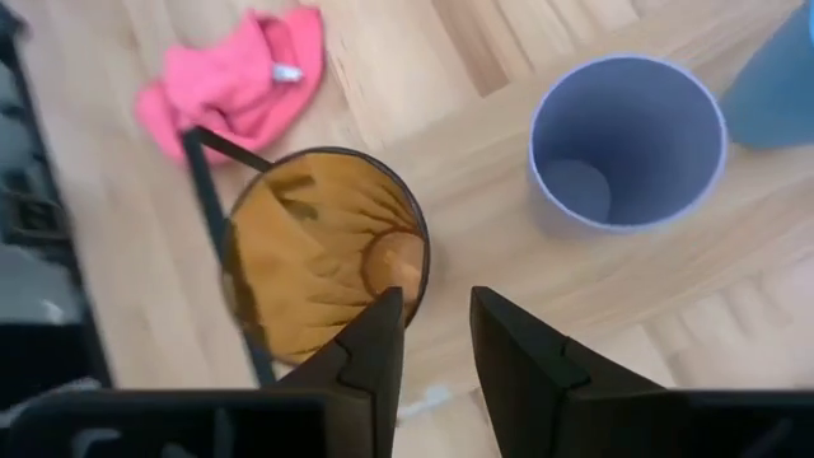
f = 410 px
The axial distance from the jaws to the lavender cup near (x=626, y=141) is 0.144 meters.
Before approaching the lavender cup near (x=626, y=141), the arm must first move 0.117 meters right and 0.022 meters up.
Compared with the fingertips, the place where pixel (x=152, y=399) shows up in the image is lower.
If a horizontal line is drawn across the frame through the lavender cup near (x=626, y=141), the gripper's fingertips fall below it.
